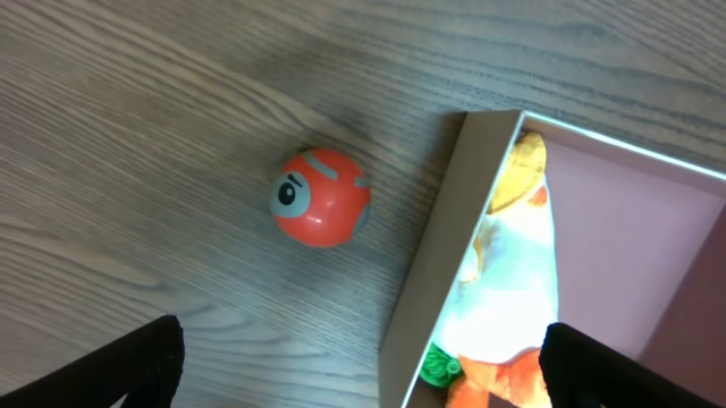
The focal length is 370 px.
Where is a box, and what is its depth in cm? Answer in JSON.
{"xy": [639, 202], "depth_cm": 24.8}
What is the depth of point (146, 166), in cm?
25.1
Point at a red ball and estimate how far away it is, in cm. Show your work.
Position in the image: (321, 193)
Endpoints: (300, 241), (343, 155)
Span in the image = √((343 - 300)² + (241 - 155)²) = 96 px
Physical span ≈ 5.4 cm
Depth = focal length × physical span / span in the image = 370 × 5.4 / 96 = 20.8 cm
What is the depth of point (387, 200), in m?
0.253
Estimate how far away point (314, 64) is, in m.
0.234
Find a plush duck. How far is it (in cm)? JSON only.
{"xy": [497, 316], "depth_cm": 19.3}
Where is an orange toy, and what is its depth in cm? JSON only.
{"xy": [513, 381], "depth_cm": 19.7}
